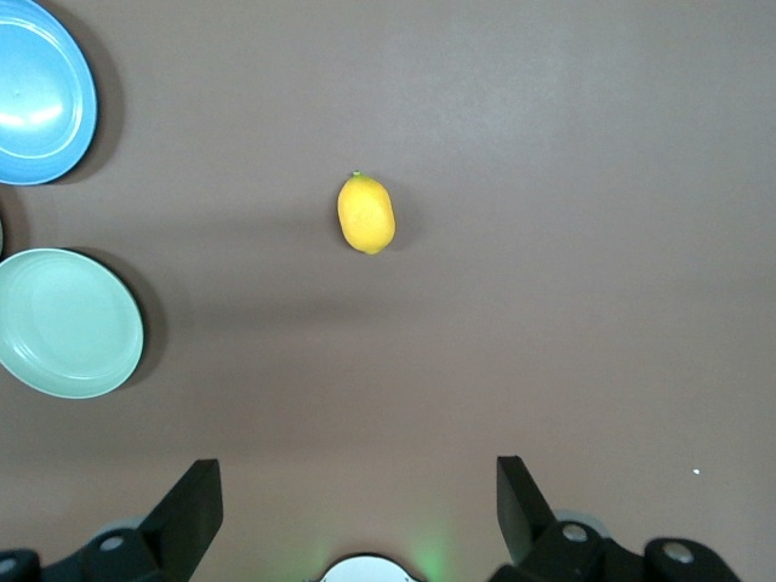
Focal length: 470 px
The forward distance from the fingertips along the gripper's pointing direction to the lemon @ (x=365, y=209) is 348 millimeters.
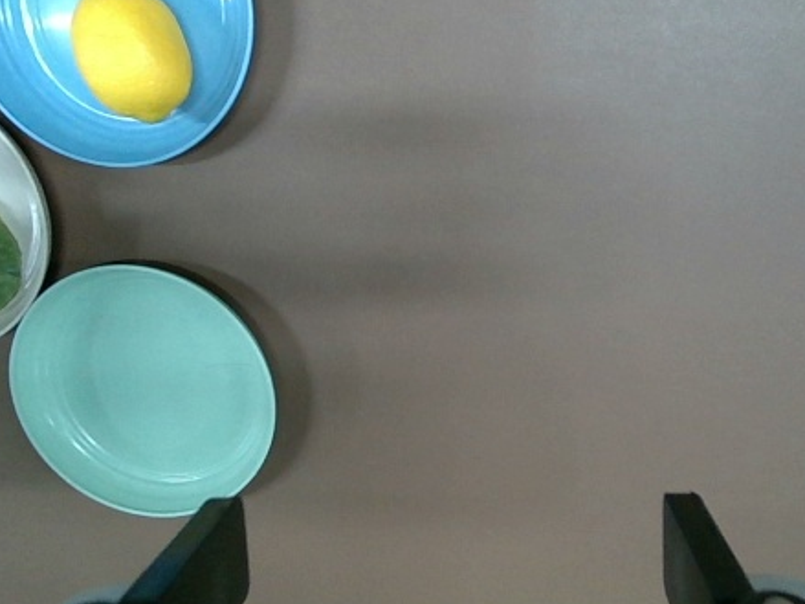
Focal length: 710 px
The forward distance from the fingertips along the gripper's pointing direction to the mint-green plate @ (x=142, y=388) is 356 millimeters.
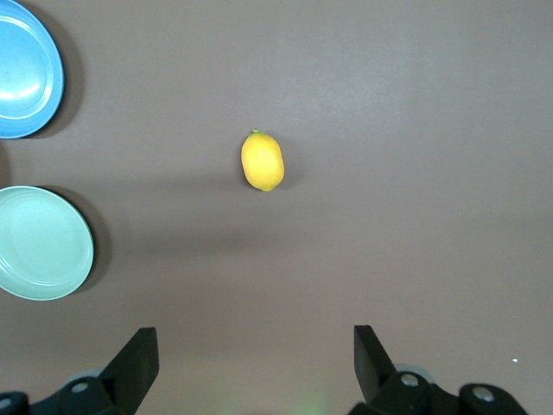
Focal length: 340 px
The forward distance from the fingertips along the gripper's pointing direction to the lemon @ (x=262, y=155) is 319 millimeters.
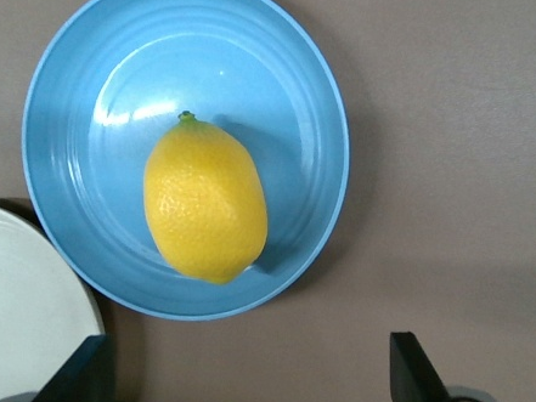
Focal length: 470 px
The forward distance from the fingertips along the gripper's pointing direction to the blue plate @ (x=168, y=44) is 132 millimeters.
